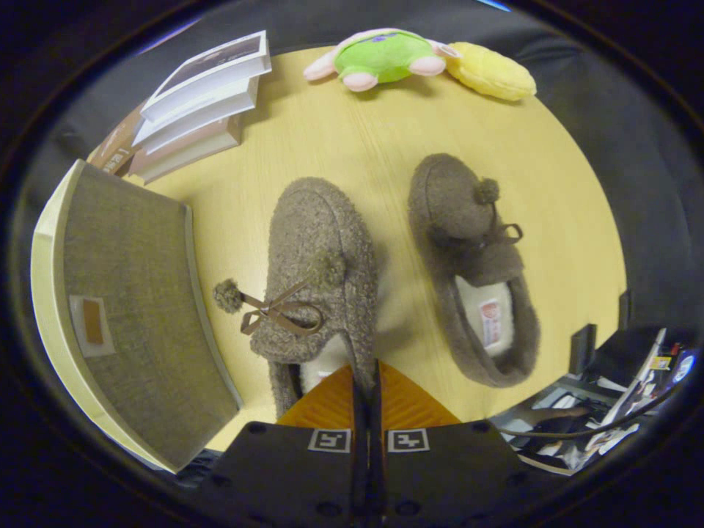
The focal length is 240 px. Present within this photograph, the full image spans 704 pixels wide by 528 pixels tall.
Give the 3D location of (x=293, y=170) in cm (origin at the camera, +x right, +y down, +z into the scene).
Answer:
(-6.6, -11.8, 24.1)

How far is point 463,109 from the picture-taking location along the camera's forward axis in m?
0.26

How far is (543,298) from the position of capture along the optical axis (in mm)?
219

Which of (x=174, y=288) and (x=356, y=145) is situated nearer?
(x=174, y=288)

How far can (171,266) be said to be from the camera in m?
0.18

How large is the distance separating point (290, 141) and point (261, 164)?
4.8 cm

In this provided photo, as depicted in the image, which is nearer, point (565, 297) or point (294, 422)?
point (294, 422)

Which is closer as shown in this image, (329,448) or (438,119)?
(329,448)

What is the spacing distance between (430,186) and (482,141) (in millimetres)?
177

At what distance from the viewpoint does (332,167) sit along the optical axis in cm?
24.1

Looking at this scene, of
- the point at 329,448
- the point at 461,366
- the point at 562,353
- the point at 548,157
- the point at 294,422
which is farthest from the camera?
the point at 548,157

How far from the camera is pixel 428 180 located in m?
0.18

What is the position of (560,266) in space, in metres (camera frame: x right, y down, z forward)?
(0.267, 0.000, 0.223)

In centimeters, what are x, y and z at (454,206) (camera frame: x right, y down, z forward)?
(7.4, -4.9, 16.1)

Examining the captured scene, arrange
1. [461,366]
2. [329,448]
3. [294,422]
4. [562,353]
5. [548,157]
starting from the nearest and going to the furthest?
[329,448]
[294,422]
[461,366]
[562,353]
[548,157]

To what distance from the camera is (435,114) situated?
25.3 centimetres

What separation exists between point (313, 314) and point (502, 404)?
0.28 metres

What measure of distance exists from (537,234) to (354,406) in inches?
11.47

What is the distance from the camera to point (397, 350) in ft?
0.71

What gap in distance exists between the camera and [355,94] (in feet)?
0.85

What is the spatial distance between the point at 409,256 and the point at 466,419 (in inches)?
9.20

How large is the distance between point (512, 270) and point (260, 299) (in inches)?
8.65

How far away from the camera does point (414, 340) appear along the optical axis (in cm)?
21.7
